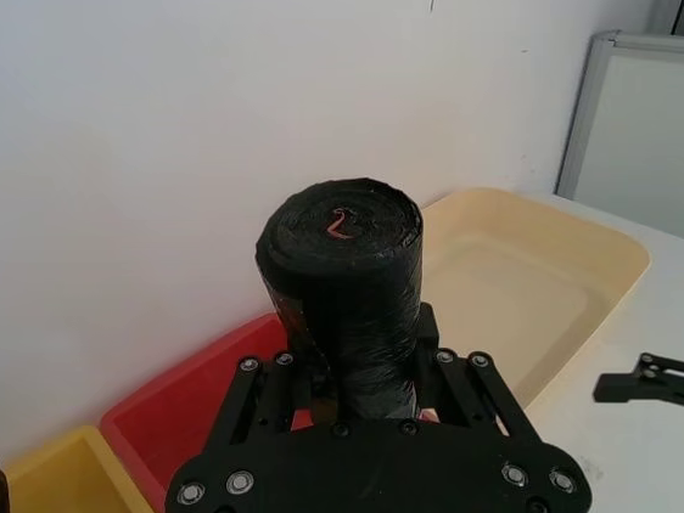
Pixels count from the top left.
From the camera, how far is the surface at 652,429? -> around 461 mm
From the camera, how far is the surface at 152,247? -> around 382 mm
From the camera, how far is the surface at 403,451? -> around 113 mm
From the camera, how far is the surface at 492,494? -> around 100 mm
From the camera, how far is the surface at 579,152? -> around 965 mm
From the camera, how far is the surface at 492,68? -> around 662 mm
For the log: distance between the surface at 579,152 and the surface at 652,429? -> around 658 mm
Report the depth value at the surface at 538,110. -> around 826 mm
